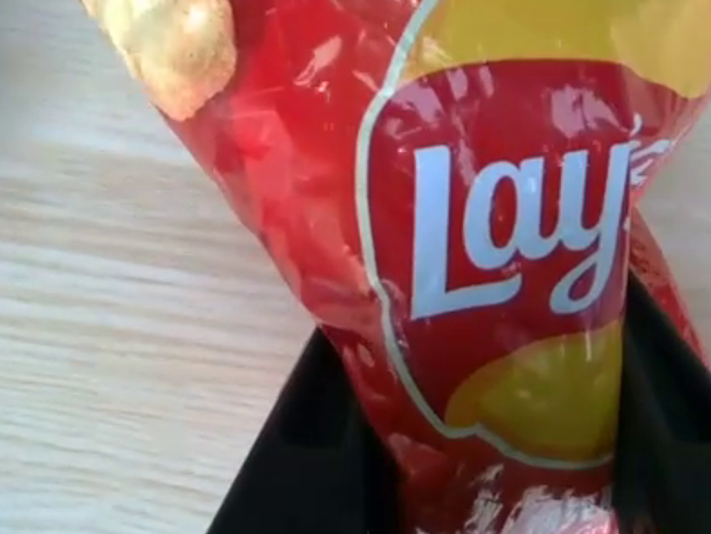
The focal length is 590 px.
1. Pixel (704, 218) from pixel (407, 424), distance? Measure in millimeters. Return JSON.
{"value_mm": 162}
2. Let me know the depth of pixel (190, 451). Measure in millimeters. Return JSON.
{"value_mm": 195}
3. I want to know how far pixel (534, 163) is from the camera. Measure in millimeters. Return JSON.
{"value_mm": 64}
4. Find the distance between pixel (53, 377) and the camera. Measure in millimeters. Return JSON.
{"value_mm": 202}
